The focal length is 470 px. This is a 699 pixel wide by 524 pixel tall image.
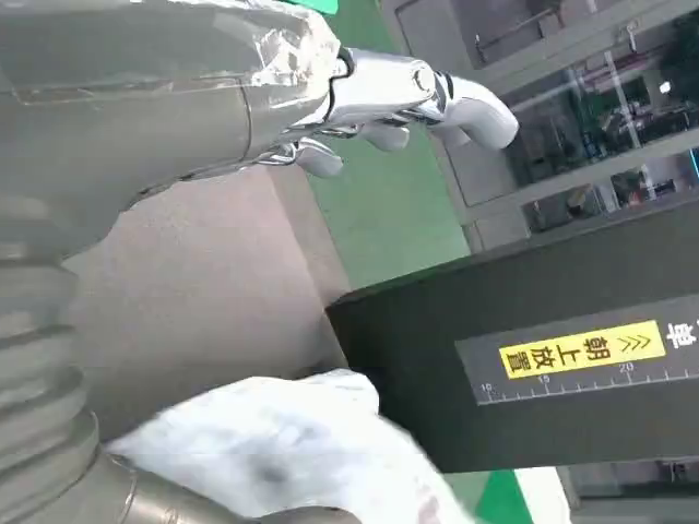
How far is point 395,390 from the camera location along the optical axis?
1.037 feet

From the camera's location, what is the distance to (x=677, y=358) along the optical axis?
0.721 feet

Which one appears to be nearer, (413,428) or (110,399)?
(110,399)

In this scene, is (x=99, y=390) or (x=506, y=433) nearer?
(x=99, y=390)

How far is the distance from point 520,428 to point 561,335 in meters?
0.069

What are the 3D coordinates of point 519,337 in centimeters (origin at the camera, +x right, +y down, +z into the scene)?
(9.8, 4.4, 26.1)

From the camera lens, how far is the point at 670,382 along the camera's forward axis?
0.225 metres

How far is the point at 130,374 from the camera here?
0.210m

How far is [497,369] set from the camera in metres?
0.273

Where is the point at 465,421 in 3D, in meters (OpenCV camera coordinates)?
(0.075, 0.103, 0.294)

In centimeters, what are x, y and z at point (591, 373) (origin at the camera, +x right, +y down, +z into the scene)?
(13.3, 6.2, 24.4)

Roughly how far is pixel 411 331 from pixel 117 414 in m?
0.167

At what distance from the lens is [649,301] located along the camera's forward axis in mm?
220

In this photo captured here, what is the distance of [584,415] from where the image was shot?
0.830 ft

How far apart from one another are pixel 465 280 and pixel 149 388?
6.75 inches

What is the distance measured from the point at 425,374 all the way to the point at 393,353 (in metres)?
0.025

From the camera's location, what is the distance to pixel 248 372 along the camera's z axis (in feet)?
0.859

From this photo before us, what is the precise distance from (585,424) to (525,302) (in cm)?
7.9

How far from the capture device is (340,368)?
12.75 inches

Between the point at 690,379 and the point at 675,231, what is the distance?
7.8 centimetres

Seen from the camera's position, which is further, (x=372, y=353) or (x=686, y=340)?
(x=372, y=353)
